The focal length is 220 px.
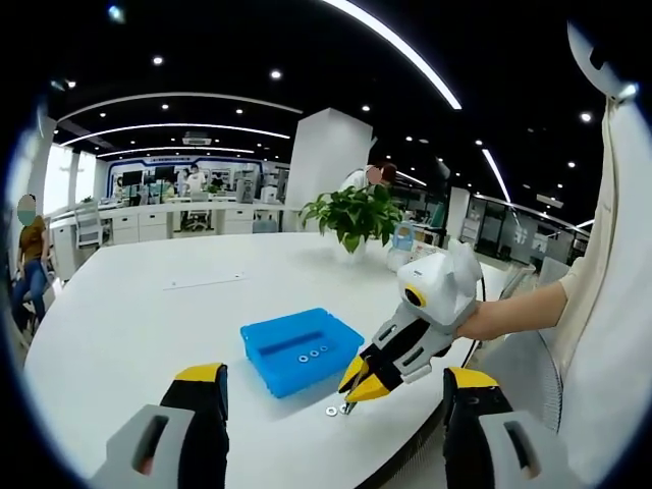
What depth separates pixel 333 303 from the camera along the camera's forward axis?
1.795 feet

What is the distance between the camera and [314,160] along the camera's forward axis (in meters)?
2.911

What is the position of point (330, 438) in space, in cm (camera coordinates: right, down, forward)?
(-0.9, 21.4, 20.0)

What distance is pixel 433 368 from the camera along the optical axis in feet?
1.125

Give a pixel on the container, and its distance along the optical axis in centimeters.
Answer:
(301, 351), 34.9 centimeters

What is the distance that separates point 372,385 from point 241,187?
11.012 feet

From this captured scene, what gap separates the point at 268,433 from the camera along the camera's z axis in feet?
0.624

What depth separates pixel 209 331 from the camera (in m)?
0.345

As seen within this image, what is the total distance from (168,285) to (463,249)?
0.650 meters

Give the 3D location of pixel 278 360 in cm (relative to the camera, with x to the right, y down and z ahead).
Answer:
(-9.8, 15.8, 31.9)

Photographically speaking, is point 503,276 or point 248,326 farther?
point 503,276

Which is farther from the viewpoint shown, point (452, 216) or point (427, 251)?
point (452, 216)

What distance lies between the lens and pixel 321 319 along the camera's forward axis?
404 millimetres

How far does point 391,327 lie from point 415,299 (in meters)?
0.064

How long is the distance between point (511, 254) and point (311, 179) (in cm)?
498.2

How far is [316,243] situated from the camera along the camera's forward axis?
1119mm

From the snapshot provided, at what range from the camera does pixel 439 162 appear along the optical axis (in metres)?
1.842

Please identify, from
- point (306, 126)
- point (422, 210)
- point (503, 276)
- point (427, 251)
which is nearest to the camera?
point (427, 251)
